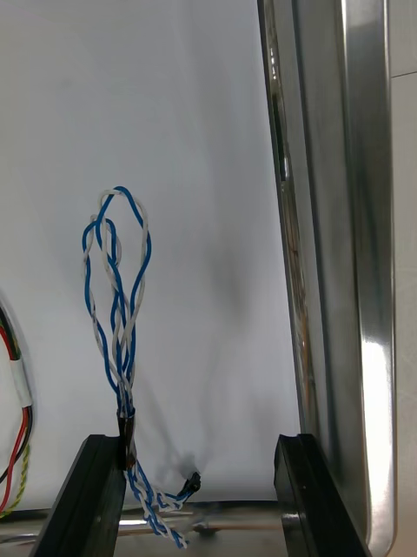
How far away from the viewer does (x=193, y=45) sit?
10.5 cm

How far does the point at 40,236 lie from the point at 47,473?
0.399 ft

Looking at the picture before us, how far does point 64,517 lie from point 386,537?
0.123 meters

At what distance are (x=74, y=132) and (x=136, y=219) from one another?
3.5 cm

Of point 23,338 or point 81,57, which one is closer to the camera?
point 81,57

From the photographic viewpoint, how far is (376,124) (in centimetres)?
8.3

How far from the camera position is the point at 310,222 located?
11.3 cm

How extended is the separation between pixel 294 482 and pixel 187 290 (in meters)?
0.072

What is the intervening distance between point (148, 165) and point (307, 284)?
0.069 meters

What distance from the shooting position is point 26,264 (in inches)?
5.19

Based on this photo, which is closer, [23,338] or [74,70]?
[74,70]

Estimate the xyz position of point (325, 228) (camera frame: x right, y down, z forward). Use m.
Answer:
(0.038, -0.015, 0.106)

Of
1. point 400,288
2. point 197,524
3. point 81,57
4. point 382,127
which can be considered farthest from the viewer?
point 197,524

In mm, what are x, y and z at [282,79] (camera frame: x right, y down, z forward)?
(25, -61, 105)

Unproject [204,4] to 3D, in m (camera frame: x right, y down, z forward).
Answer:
(0.001, -0.081, 0.101)

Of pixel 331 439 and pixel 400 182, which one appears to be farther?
pixel 331 439

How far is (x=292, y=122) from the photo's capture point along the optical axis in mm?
108

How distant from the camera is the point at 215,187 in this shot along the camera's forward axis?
0.119 metres

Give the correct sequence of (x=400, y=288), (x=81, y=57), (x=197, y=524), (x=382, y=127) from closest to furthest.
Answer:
(x=382, y=127) → (x=81, y=57) → (x=400, y=288) → (x=197, y=524)

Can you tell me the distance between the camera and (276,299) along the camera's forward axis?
131 mm

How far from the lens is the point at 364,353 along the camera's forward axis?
0.104 m

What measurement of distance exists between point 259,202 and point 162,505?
15.0 cm

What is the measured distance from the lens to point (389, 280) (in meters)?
0.096
